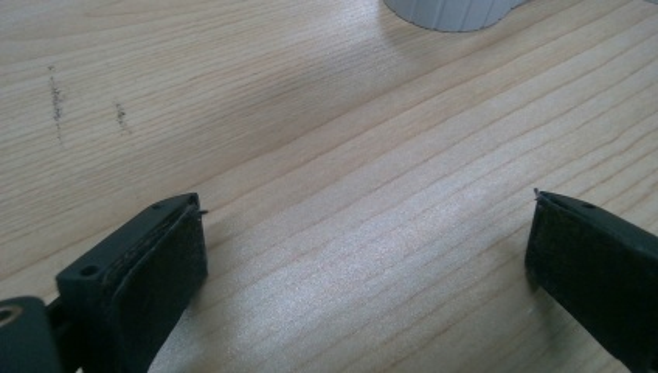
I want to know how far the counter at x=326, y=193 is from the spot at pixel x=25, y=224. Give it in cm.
9.2 cm
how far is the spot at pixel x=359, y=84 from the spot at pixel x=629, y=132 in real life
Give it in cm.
9.5 cm
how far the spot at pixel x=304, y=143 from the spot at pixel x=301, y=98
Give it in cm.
2.0 cm
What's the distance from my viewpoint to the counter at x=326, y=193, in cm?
10.6 cm
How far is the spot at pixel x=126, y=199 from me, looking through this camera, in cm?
10.6 cm
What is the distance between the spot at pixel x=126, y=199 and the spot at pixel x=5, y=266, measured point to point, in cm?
3.6 cm
